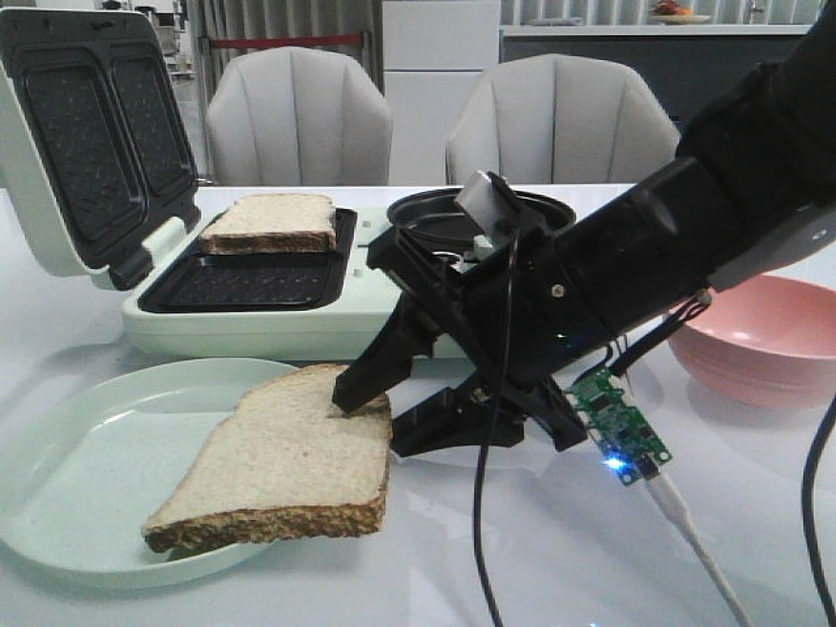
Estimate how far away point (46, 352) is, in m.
0.503
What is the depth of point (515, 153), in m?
1.397
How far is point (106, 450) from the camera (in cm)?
37.5
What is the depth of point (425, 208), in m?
0.628
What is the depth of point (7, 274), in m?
0.659
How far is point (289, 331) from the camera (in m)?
0.424
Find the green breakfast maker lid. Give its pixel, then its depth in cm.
(96, 139), 46.6 cm
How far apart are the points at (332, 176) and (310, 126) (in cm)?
15.3
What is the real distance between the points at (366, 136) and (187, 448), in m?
1.496
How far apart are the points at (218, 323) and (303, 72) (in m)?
1.555
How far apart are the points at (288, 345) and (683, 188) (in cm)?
26.5
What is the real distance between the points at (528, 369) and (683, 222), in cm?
9.3
